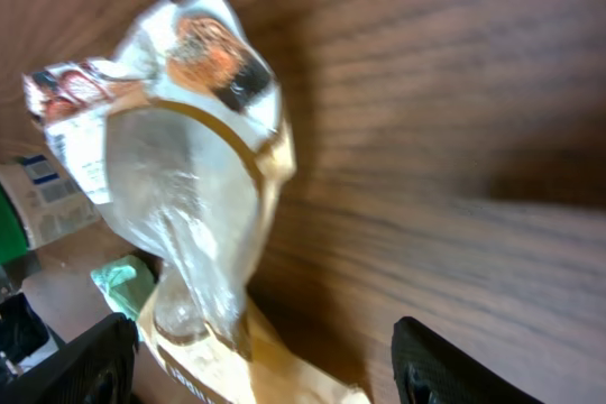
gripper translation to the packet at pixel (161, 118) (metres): left 0.040; up 0.044; forward 0.057
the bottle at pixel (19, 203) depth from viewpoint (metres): 0.237
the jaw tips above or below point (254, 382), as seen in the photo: above
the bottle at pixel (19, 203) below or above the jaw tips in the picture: above
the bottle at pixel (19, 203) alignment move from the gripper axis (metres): left 0.166; down 0.029
